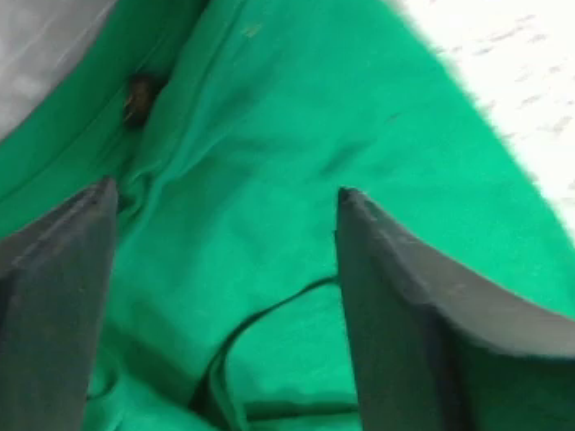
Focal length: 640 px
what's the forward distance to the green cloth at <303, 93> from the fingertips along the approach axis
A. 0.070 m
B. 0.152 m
A
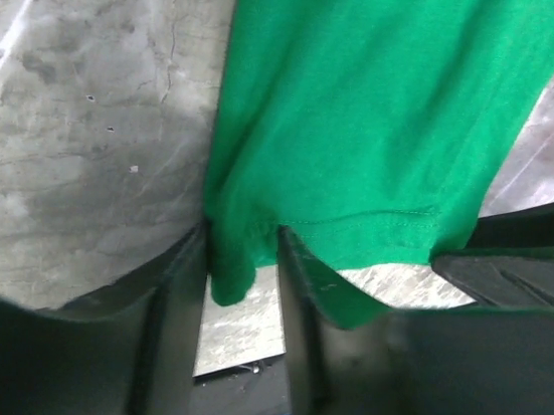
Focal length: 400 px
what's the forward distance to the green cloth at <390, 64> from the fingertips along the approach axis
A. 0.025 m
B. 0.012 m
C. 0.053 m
C
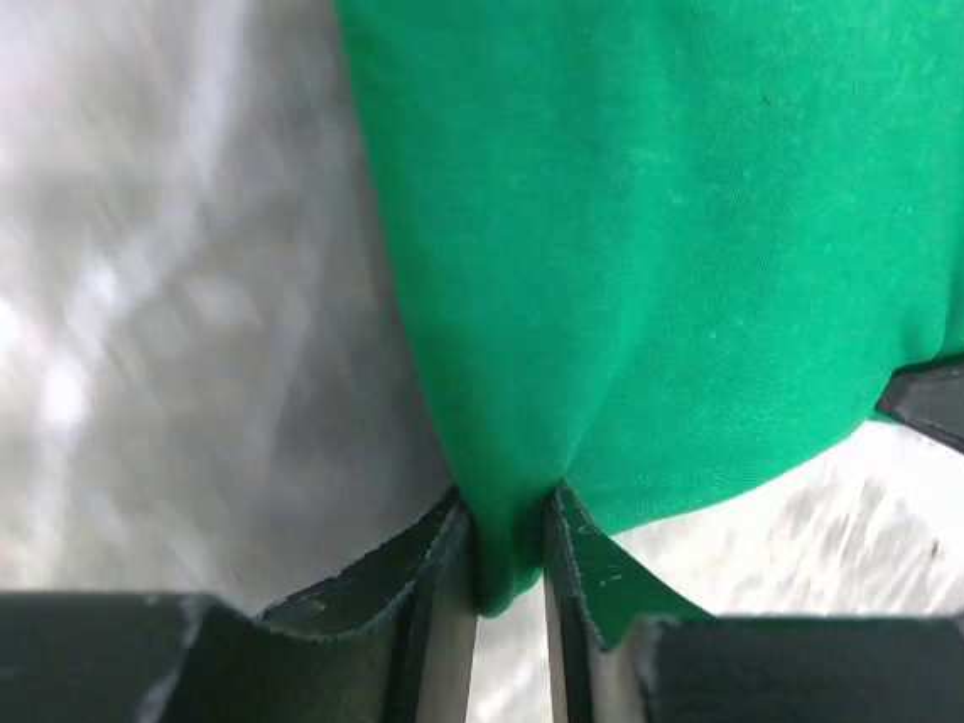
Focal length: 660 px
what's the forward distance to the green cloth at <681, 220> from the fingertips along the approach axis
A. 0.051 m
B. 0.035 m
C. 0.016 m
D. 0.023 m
A
